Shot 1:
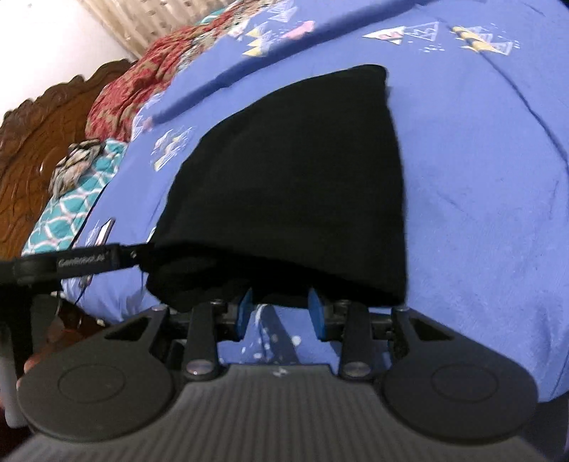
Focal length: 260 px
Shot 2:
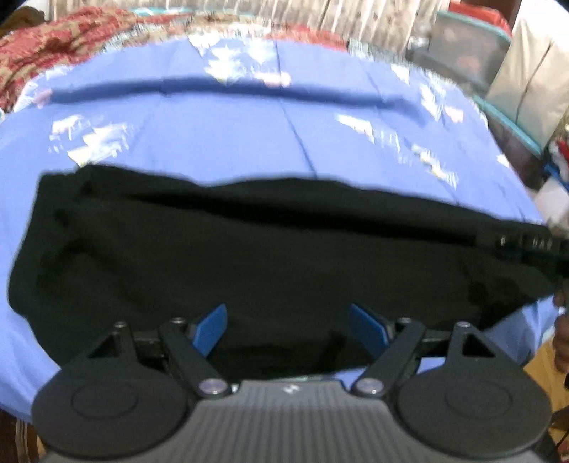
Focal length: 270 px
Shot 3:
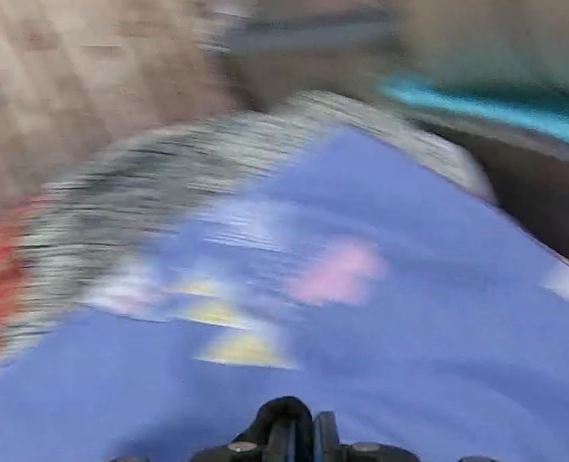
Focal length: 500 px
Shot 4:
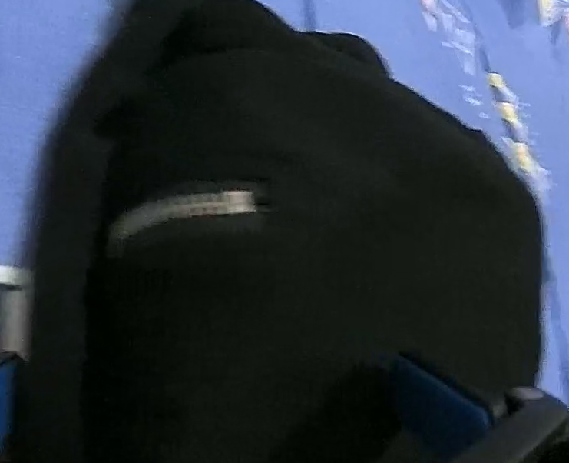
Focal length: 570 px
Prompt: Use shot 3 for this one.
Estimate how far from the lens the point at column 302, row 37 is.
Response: 77.0 centimetres

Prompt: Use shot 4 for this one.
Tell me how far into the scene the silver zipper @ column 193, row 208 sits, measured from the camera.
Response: 13.6 centimetres

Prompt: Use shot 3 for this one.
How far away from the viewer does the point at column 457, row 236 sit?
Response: 45.1 centimetres

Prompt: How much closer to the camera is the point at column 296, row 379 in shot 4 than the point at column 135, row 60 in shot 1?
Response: 115.1 centimetres

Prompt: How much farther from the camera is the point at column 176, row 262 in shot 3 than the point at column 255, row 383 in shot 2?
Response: 43.9 centimetres

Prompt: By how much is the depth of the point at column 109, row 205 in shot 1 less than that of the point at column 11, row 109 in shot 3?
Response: 38.5 centimetres

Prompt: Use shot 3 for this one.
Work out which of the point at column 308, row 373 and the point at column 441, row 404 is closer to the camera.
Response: The point at column 441, row 404

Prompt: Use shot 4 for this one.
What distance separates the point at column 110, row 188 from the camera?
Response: 15.0 centimetres

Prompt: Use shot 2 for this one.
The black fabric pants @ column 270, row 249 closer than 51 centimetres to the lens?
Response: Yes

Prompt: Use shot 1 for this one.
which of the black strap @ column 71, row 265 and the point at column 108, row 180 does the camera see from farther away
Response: The point at column 108, row 180

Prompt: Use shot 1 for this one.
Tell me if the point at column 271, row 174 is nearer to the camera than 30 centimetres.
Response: Yes

